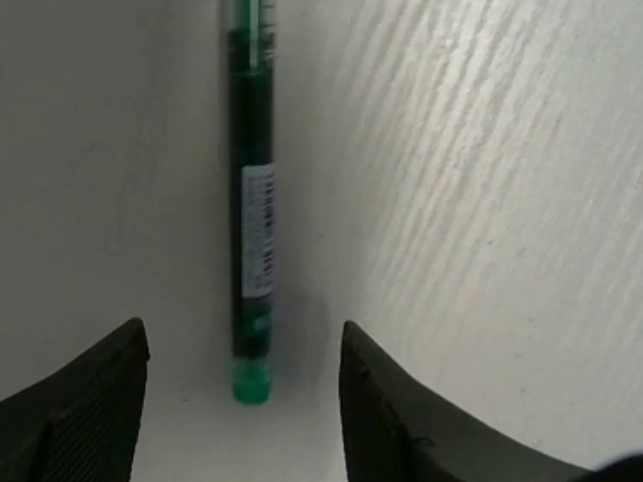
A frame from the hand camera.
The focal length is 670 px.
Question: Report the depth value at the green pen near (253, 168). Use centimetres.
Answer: 13.9 centimetres.

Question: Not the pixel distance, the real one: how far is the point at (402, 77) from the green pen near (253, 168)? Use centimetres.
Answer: 3.7 centimetres.

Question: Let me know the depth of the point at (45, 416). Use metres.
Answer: 0.087 metres.

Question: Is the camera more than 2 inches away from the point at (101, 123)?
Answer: Yep.

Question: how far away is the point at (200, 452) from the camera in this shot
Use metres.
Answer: 0.171 metres.

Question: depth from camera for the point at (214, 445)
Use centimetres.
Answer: 17.1 centimetres.

